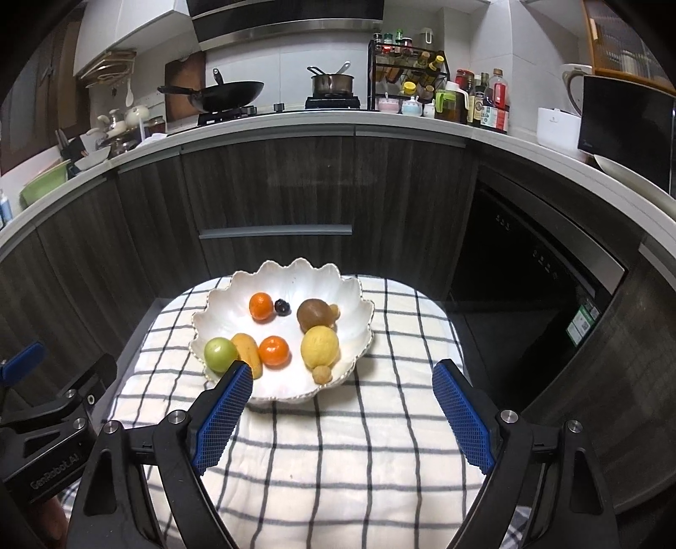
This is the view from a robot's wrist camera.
For someone facing the lens head-on, which arm, right or left, would have to reach across their body to touch the green apple?
A. right
B. left

B. left

In a left-right mirrored copy of this photo, which side shows the green apple, left or right?
A. left
B. right

B. right

